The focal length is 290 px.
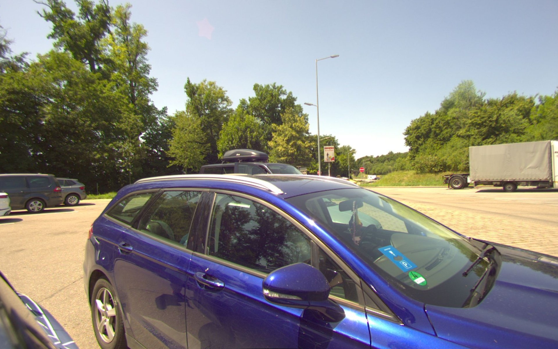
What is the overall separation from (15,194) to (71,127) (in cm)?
2006

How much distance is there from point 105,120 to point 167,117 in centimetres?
2176

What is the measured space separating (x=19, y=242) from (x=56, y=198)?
296 inches

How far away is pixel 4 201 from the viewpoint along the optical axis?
33.1ft

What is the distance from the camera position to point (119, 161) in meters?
30.1

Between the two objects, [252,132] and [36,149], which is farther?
[252,132]

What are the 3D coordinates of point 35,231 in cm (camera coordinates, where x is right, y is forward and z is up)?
(-683, 829, -161)

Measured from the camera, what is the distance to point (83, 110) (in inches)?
992

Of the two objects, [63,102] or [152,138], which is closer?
[63,102]

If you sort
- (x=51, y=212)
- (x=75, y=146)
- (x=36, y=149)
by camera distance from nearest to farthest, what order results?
(x=51, y=212), (x=36, y=149), (x=75, y=146)

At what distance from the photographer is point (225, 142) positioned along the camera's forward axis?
3502 centimetres

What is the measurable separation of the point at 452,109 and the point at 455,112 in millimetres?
6235

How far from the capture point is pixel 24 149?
21.8 metres

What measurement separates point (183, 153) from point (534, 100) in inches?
1833

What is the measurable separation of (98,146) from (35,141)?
17.6 ft

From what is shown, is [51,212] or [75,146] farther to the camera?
[75,146]

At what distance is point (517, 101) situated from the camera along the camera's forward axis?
40.0m

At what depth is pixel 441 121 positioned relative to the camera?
46385 millimetres

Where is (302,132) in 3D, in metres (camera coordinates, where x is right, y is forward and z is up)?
(2.31, 24.38, 3.34)

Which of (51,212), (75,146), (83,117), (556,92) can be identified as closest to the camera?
(51,212)

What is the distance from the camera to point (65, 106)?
25143 mm

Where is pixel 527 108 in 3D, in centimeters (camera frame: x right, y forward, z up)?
(3426, 3923, 856)

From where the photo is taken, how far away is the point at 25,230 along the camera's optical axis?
27.8ft
